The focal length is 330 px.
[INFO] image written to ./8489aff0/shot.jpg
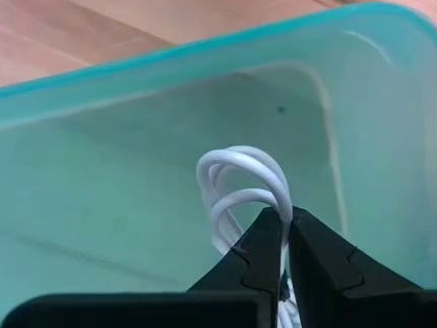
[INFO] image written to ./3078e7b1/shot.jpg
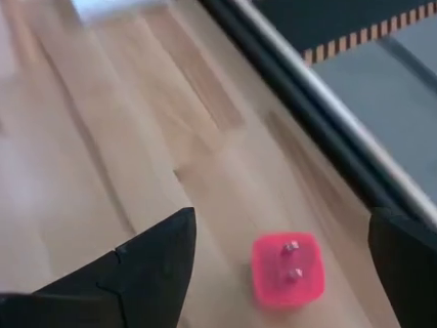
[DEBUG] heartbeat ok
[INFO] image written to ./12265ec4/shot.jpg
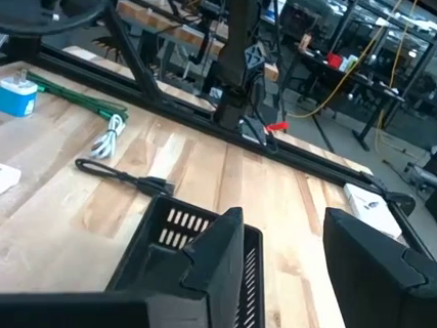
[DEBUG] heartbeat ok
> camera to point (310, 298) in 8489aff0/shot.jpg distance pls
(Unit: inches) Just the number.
3.0
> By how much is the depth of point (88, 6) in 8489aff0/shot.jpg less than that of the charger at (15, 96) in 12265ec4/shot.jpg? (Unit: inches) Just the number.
12.6
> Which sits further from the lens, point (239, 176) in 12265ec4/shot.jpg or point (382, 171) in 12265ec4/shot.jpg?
point (382, 171) in 12265ec4/shot.jpg
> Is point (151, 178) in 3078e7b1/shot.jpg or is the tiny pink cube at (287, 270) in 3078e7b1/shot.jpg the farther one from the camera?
point (151, 178) in 3078e7b1/shot.jpg
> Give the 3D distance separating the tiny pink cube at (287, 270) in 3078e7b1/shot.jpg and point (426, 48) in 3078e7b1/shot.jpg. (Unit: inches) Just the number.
66.5
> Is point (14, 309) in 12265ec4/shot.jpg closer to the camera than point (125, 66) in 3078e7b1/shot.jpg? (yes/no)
Yes
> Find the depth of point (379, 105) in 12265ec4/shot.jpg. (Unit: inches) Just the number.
165.2
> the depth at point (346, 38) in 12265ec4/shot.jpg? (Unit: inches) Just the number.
153.8
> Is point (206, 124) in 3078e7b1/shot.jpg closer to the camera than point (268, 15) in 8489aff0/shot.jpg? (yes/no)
No
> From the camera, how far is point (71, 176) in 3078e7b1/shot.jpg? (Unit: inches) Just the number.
9.1
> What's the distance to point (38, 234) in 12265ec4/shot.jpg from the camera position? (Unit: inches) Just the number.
12.1
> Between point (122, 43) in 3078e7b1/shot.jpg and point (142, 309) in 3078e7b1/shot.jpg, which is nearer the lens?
point (142, 309) in 3078e7b1/shot.jpg
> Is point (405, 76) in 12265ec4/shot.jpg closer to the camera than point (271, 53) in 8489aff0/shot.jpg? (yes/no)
No
